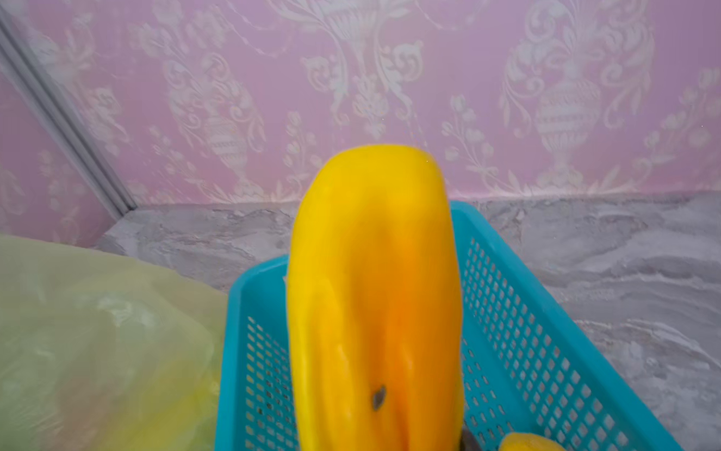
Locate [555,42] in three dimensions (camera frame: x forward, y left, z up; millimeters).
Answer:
(441, -241, 208)

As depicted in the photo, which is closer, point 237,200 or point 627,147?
point 627,147

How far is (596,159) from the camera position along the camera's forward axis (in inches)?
19.84

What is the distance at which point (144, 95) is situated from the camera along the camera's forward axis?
2.227ft

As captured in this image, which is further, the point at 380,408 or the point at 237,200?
the point at 237,200

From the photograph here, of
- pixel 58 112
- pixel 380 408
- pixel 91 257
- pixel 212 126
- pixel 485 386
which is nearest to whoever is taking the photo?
pixel 380 408

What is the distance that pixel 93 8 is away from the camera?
61.1cm

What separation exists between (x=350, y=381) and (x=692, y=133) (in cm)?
59.7

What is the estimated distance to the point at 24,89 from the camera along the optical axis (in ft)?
2.317

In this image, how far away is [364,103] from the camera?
561 millimetres

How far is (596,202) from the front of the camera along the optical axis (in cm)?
49.8

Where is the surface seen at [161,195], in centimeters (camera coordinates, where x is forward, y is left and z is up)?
(82.2, 42.1, 5.7)

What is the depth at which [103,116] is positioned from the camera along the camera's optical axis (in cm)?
73.5

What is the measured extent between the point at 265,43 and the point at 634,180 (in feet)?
1.860

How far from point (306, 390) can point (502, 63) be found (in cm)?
50.2

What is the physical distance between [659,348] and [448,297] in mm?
378

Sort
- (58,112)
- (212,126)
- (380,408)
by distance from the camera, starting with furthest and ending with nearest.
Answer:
(58,112)
(212,126)
(380,408)

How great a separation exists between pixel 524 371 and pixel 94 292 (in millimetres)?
343

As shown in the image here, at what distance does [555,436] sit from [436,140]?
40.2cm

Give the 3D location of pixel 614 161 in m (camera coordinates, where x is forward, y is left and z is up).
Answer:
(0.498, -0.362, 0.085)

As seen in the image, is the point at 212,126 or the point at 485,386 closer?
the point at 485,386

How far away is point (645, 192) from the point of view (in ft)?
1.681

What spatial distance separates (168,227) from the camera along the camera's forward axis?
72.1 centimetres
